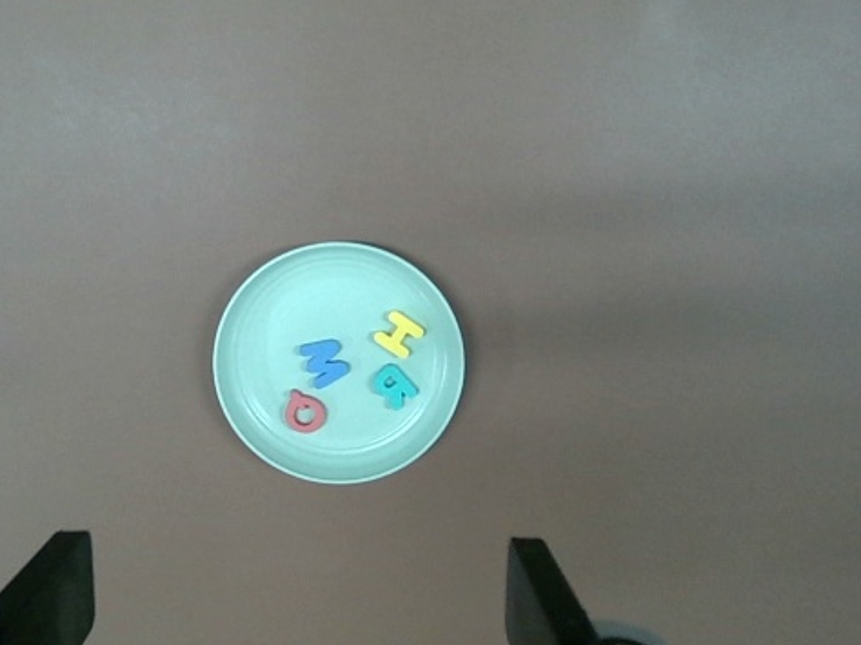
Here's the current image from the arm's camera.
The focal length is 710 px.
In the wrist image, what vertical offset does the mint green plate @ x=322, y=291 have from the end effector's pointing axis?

0.039 metres up

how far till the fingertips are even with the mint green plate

Approximately 0.411 metres

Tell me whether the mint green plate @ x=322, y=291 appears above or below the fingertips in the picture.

Above

